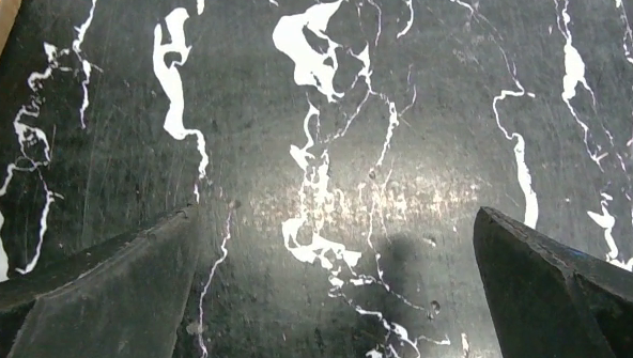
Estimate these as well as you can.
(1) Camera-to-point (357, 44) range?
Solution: 7.5 in.
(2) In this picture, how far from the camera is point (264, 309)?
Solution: 6.6 in.
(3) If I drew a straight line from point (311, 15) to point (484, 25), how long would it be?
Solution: 3.2 in.
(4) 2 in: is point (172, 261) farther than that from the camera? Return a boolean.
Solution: True
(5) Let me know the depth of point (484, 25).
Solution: 8.0 in.
